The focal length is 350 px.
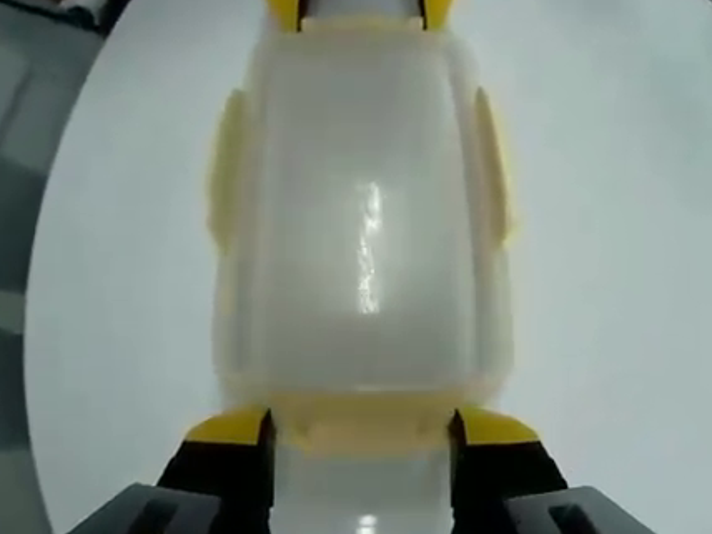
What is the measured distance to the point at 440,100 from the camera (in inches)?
5.92

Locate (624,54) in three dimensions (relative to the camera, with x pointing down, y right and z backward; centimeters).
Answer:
(-14.8, 19.3, -16.1)

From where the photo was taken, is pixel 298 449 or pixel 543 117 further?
pixel 543 117

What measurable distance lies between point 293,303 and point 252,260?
0.080 feet

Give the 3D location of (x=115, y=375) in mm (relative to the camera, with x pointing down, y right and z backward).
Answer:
(51, -110, -129)

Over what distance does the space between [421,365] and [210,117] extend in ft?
0.487

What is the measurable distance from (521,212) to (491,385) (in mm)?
73

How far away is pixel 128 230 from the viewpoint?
0.142 m

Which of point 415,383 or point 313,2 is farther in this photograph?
point 313,2

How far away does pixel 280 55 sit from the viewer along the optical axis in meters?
0.158

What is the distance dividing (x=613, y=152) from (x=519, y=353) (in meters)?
0.121

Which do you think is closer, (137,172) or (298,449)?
(298,449)

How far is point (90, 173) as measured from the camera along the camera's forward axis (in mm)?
149

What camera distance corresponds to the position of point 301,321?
0.131m

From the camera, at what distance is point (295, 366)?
12.7cm

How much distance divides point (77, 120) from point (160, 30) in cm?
8.2

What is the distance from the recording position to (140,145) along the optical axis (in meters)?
0.151

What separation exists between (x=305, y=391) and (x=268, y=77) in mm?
147

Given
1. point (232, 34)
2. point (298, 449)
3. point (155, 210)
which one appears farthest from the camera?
point (232, 34)

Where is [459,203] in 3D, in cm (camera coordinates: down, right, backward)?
(-2.6, 4.3, -14.0)

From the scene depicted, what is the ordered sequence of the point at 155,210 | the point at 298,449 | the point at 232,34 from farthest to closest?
1. the point at 232,34
2. the point at 155,210
3. the point at 298,449

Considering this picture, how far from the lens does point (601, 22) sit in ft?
0.549

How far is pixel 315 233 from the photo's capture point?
0.454 feet
